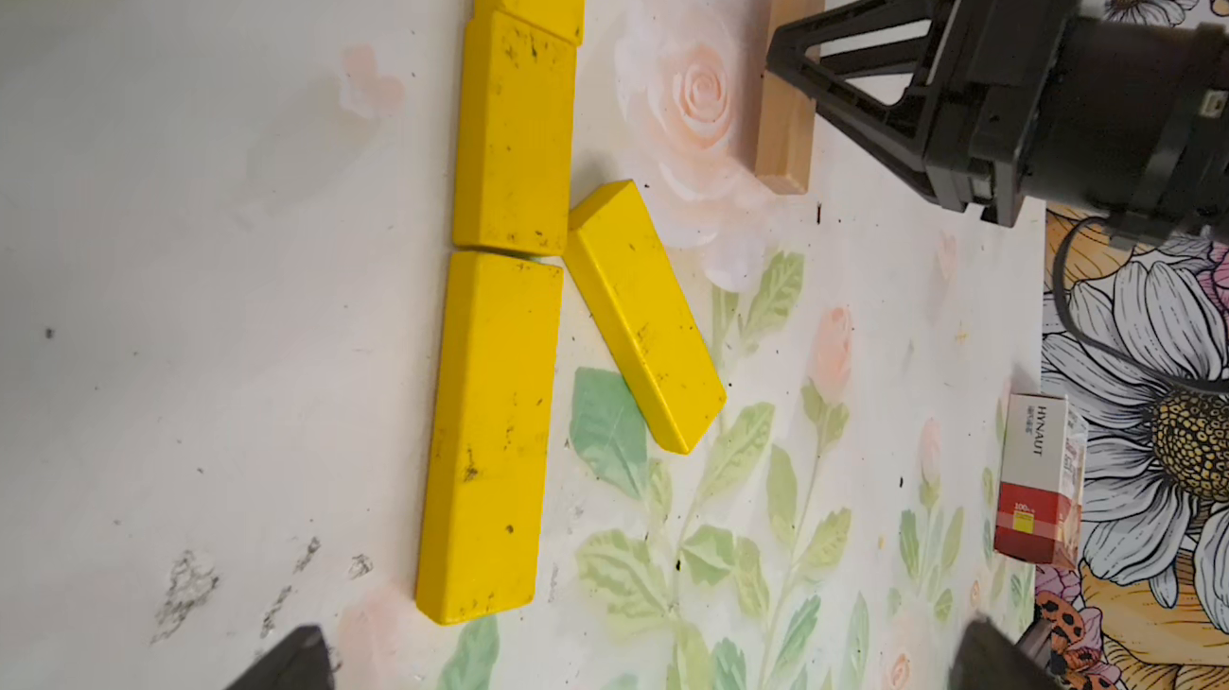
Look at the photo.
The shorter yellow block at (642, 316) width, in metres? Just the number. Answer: 0.032
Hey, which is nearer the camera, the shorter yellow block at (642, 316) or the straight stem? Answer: straight stem
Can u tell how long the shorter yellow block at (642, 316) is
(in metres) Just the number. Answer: 0.090
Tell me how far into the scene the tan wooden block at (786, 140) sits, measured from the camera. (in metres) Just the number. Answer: 0.263
